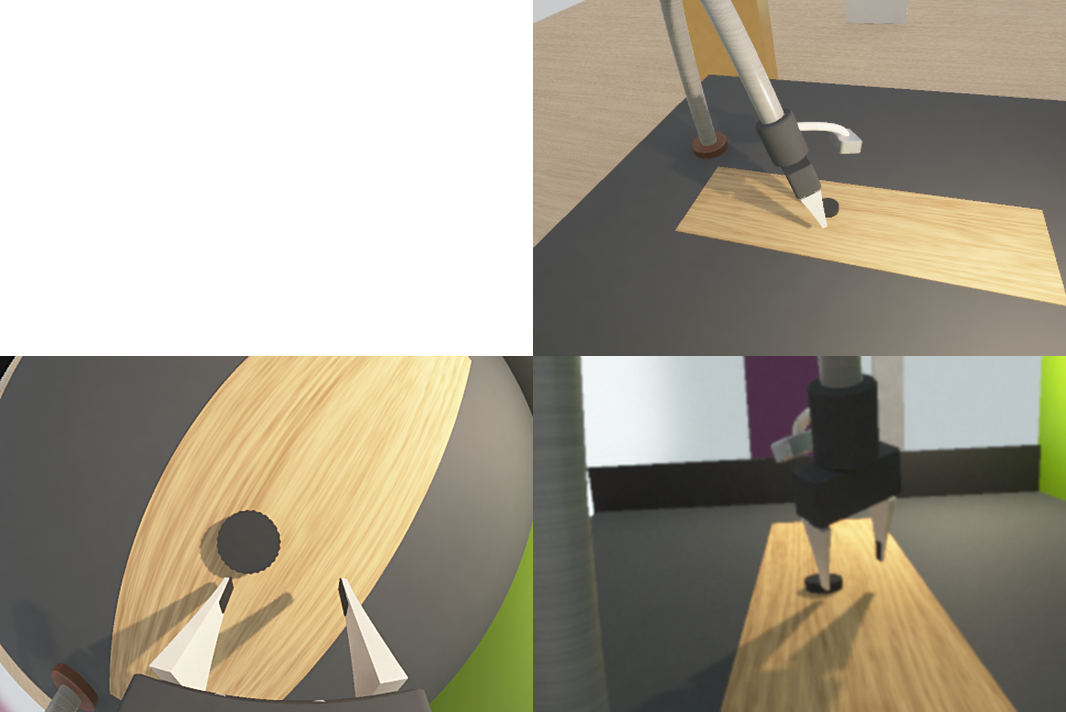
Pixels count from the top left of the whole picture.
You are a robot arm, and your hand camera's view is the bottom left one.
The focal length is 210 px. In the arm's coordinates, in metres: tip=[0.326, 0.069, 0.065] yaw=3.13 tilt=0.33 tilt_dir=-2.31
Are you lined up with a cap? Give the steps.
Cap: pixel (249, 541)
Where the gripper would land: (281, 574)
Offset right in the image ≈ -0.023 m
Offset up in the image ≈ 0.030 m
Image right, in the arm's axes = (cos(yaw), sin(yaw)) = (cos(3.13), sin(3.13)) = (-1.000, 0.012)
Image up, in the arm's axes = (-sin(yaw), cos(yaw)) = (-0.012, -1.000)
Move = offset right × image right + offset up × image up = -0.023 × (-1.000, 0.012) + 0.030 × (-0.012, -1.000) = (0.023, -0.030) m
New position = tip + move = (0.326, 0.069) + (0.023, -0.030) = (0.349, 0.039) m
Distance to move = √(0.023² + (-0.030)²) = 0.038 m
Lined up (within 0.02 m)? 0.038 ≥ 0.02, so no
